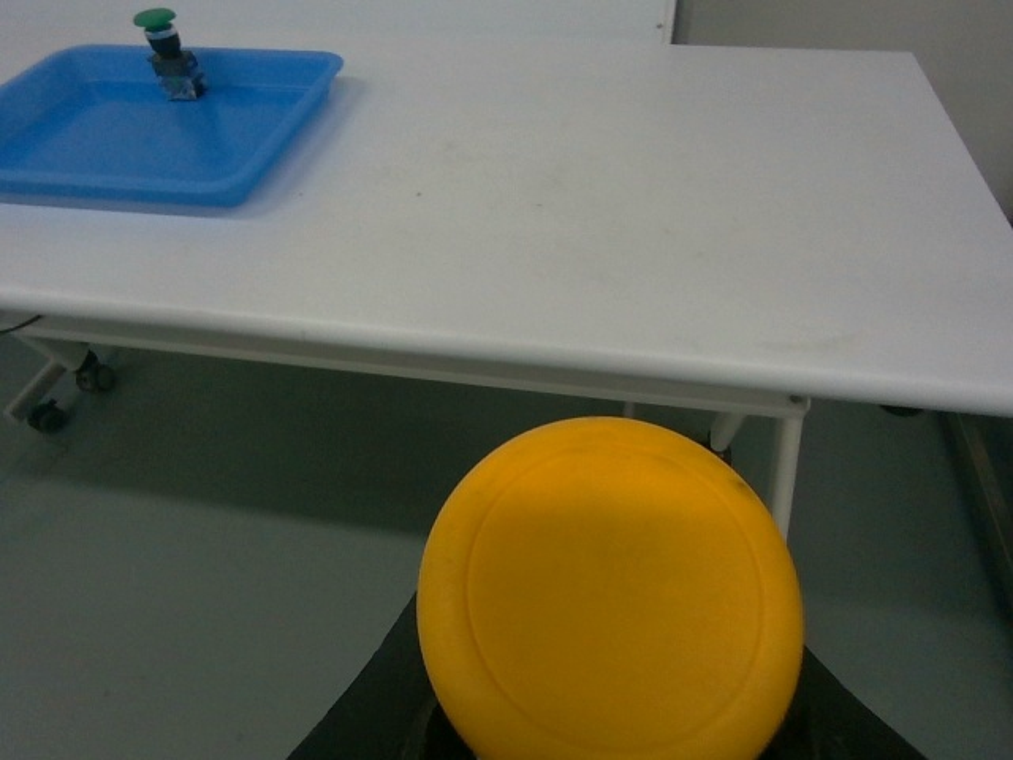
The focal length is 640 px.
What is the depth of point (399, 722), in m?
0.061
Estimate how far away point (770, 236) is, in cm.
47.2
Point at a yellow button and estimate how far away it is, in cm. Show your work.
Location: (613, 588)
Endpoints: (418, 588), (800, 588)
Size in the image = 800 − 418 = 382 px
Real size ≈ 4.0 cm
Distance = focal length × real size ÷ size in the image = 640 × 4.0 ÷ 382 = 6.7 cm
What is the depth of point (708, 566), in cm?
6.6
